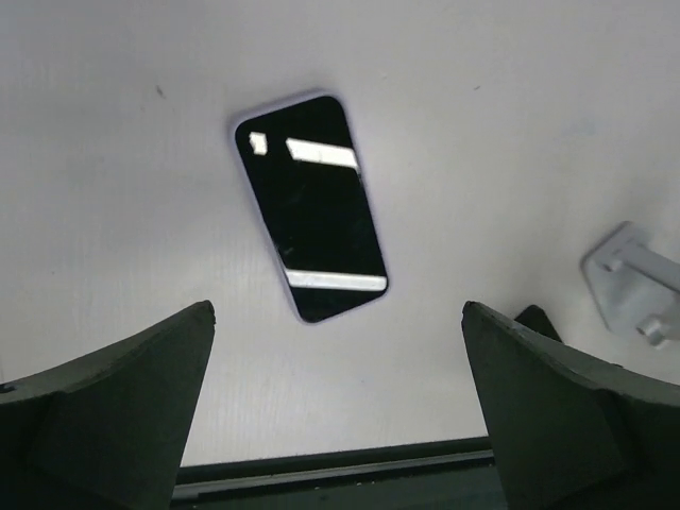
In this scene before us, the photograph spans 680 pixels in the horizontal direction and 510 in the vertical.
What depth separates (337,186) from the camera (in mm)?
267

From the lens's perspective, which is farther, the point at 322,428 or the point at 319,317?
the point at 322,428

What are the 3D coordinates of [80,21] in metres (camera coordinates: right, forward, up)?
(-0.132, 0.207, 0.120)

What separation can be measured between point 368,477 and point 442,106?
33.0 centimetres

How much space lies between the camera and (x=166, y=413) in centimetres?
10.9

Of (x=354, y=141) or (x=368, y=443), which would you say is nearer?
(x=354, y=141)

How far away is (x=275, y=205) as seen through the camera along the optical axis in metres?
0.258

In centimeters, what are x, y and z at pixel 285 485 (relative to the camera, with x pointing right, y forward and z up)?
(-5.0, 36.3, -19.6)

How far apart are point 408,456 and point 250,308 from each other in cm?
23.0

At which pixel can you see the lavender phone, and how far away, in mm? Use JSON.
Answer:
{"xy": [339, 315], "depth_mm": 315}

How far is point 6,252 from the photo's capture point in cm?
23.4

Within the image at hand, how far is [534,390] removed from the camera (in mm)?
93

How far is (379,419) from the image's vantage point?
1.209 feet

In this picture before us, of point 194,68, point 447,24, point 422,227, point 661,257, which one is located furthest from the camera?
point 661,257

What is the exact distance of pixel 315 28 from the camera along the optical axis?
0.787 feet

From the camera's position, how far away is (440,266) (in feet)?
1.073

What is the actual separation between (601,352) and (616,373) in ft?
1.357

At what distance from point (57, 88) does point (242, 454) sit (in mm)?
283
